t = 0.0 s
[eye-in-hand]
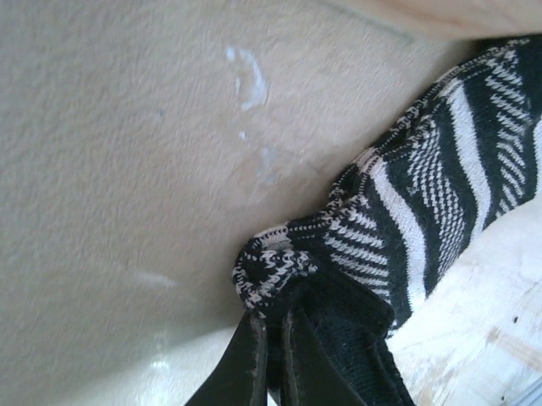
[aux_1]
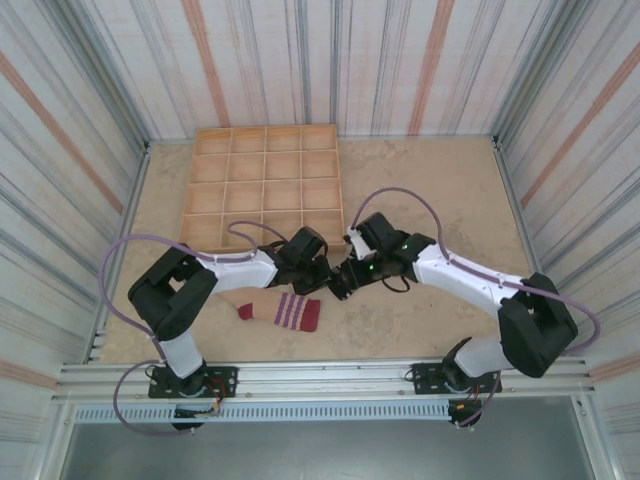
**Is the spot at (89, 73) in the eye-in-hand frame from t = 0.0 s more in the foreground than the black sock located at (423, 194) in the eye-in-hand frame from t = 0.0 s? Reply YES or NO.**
YES

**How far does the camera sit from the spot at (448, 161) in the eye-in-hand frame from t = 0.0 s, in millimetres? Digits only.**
115

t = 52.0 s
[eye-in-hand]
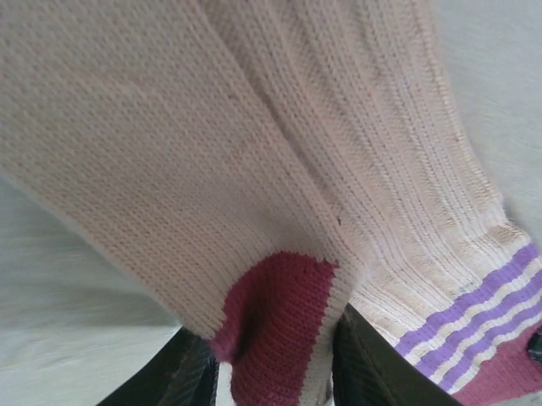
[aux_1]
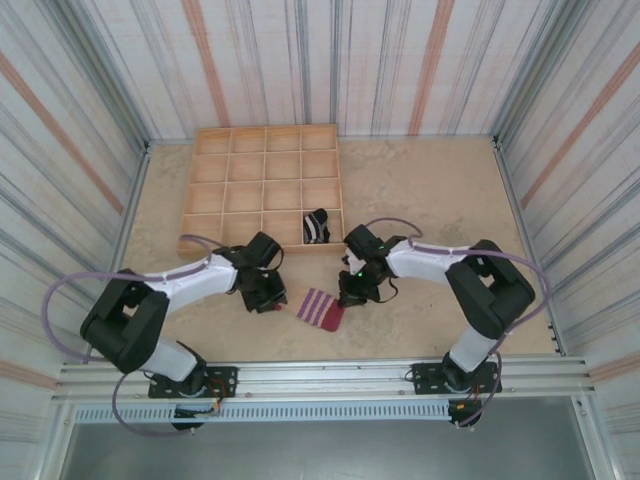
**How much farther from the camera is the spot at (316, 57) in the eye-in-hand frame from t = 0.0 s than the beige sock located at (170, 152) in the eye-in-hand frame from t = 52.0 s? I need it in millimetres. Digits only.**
22

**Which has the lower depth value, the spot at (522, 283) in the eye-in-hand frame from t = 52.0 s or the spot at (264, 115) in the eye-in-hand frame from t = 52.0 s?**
spot at (264, 115) in the eye-in-hand frame from t = 52.0 s

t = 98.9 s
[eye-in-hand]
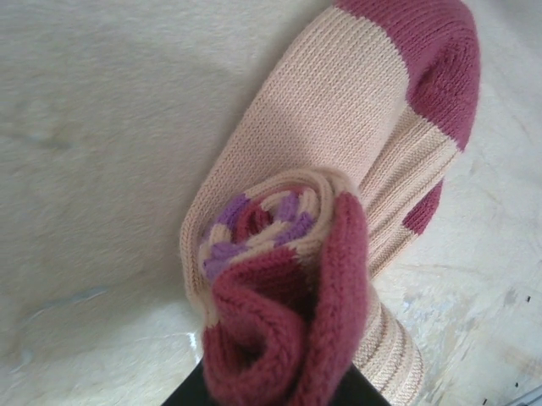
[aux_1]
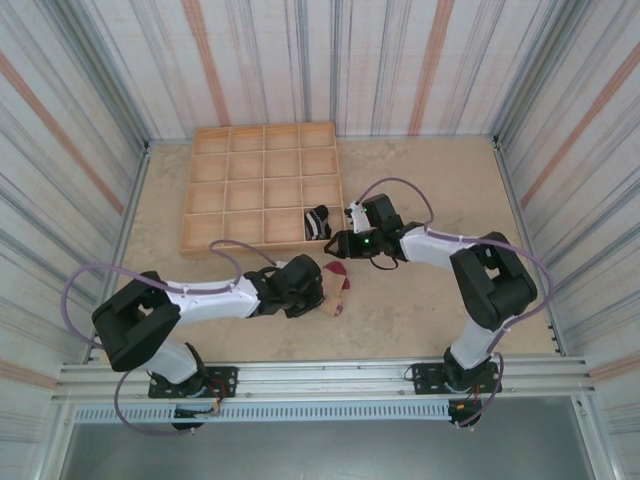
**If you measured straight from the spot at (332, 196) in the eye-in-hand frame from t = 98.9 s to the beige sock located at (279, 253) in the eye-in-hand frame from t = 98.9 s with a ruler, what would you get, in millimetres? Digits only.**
21

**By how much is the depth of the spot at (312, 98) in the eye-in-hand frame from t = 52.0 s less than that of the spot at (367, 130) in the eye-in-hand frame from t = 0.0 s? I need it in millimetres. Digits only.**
36

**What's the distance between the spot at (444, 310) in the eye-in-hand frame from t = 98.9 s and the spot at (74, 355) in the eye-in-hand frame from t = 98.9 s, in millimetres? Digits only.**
196

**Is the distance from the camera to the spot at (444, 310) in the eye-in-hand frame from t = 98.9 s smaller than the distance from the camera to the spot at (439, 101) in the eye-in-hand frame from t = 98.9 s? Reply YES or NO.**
NO

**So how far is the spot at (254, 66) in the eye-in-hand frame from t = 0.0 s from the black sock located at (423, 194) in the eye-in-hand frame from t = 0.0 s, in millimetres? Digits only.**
72

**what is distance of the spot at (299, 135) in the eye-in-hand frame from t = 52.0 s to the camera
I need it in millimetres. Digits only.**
70

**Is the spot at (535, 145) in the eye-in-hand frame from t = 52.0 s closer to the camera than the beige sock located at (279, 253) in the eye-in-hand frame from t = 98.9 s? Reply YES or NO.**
NO

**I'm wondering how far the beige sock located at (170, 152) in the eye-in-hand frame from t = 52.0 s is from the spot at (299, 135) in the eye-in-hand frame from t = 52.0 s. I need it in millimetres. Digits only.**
26

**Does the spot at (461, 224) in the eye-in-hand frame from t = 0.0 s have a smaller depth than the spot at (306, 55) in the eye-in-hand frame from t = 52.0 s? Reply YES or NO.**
NO

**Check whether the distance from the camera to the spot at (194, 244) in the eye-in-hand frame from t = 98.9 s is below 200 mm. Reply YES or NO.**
YES

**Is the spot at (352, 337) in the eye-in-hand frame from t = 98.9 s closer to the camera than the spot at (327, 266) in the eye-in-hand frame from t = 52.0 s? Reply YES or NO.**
YES

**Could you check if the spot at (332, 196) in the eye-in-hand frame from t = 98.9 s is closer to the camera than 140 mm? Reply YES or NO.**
YES

